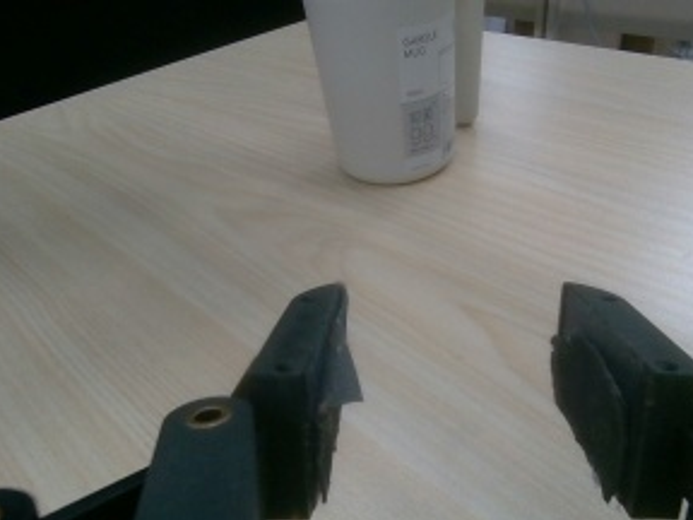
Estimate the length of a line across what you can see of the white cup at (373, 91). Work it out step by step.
Actual size ≈ 6.6 cm
Edge pixels: (323, 91), (453, 91)
Size in the image = 453 − 323 = 130 px
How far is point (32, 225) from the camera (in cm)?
29.1
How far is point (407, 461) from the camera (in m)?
0.16
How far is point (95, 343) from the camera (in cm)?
21.4
